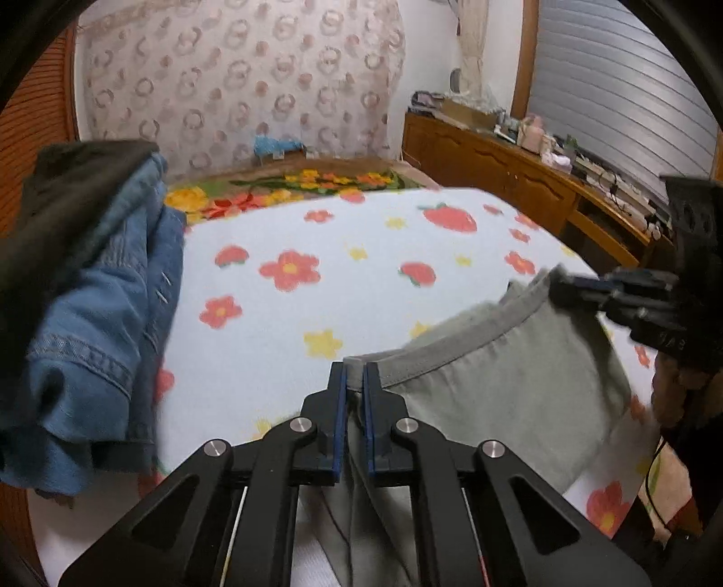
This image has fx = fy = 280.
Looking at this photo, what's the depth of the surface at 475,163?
It's about 140.3cm away.
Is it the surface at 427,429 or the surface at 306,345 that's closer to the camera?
The surface at 427,429, by the look of it.
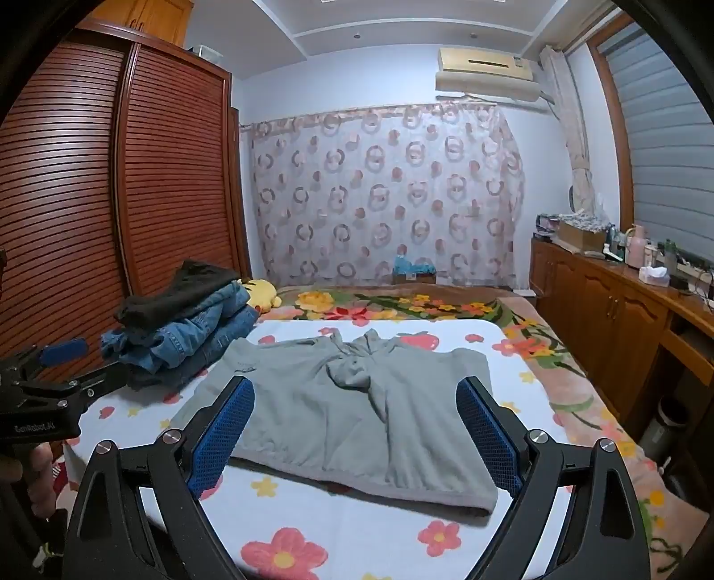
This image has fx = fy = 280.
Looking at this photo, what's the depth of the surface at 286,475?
It's about 21.1cm away.
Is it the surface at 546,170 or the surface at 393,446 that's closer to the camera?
The surface at 393,446, by the look of it.
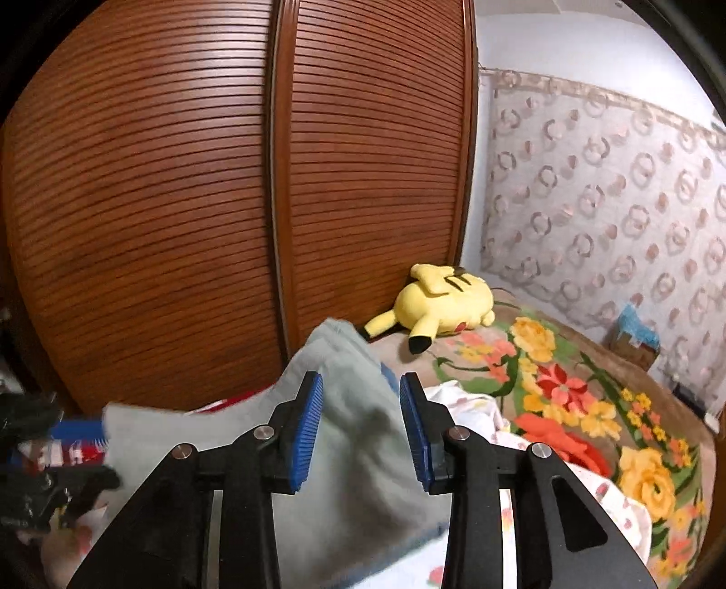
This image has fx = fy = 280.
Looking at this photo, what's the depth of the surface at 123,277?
It's about 47.5cm away.
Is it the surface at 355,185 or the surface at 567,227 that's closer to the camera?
The surface at 355,185, by the look of it.
